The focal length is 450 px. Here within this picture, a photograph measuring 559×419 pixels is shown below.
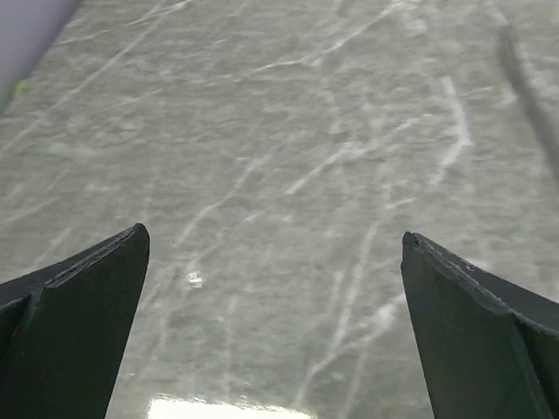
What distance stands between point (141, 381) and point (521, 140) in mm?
380

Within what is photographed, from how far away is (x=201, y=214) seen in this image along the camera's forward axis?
0.377 metres

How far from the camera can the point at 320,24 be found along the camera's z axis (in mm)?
530

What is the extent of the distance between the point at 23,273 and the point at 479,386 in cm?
35.7

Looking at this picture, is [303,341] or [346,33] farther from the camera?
[346,33]

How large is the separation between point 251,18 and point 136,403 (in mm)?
445

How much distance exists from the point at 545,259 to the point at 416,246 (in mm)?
263

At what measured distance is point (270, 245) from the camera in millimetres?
357

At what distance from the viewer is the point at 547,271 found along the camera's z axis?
33.1 centimetres

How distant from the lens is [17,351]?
0.270ft

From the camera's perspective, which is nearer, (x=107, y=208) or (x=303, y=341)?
(x=303, y=341)

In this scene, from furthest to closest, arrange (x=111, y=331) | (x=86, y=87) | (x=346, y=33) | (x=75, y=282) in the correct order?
(x=346, y=33), (x=86, y=87), (x=111, y=331), (x=75, y=282)

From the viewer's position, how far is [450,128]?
1.376ft

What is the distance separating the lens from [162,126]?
44.0 centimetres

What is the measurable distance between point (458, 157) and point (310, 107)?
152mm

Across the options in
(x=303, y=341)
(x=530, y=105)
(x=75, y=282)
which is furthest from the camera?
(x=530, y=105)

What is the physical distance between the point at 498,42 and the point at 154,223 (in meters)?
0.430

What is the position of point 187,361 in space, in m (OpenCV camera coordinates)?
(-0.062, 0.103, 0.307)

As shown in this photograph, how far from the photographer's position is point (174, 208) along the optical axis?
381 mm

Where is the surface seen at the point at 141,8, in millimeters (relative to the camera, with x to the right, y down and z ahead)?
(-181, -264, 570)

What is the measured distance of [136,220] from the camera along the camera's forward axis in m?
0.376

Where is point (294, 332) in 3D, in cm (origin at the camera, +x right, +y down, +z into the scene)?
(1.0, 8.6, 31.5)

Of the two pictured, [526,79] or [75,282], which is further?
[526,79]
